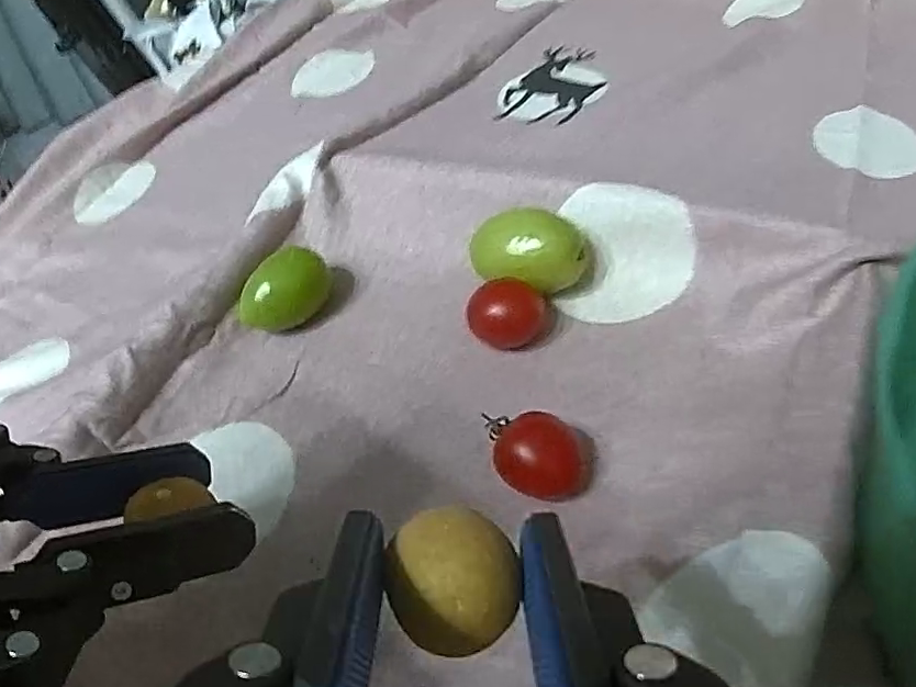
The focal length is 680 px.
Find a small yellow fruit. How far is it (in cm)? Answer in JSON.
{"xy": [450, 561], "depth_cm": 10.9}
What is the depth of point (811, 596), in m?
0.150
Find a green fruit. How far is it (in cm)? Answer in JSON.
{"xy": [529, 244], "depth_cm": 27.2}
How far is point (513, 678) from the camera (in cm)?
18.5
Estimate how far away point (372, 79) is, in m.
0.465
